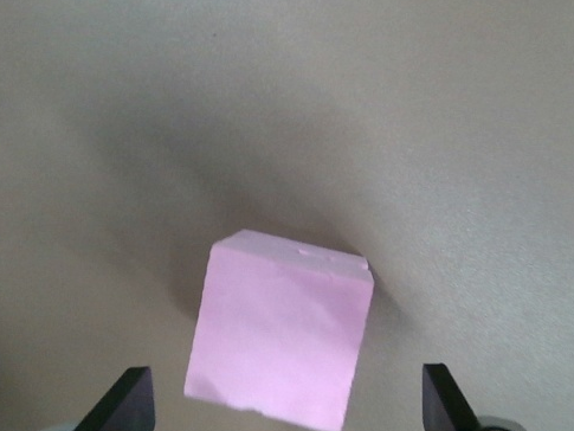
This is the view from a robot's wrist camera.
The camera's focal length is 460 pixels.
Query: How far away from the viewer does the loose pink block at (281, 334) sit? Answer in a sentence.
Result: That's 17.0 centimetres.
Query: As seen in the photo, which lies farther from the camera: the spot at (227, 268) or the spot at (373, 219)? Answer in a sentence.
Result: The spot at (373, 219) is further away.
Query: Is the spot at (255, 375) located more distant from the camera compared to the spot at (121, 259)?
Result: No
